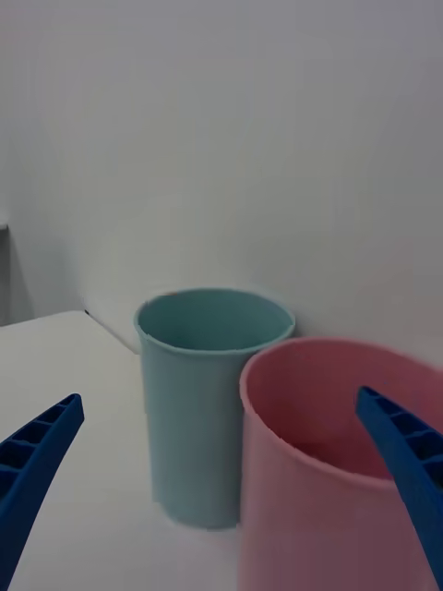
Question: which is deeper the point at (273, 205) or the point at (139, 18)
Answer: The point at (139, 18).

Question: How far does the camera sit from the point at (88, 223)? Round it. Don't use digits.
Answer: Thirty inches.

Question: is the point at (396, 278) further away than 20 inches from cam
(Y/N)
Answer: N.

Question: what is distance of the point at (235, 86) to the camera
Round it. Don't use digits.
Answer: Fifteen inches.

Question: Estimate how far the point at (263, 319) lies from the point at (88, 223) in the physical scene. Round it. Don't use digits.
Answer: Twenty inches.

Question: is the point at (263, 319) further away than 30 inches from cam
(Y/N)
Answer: N.

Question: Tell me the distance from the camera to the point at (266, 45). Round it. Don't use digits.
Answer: Fourteen inches.

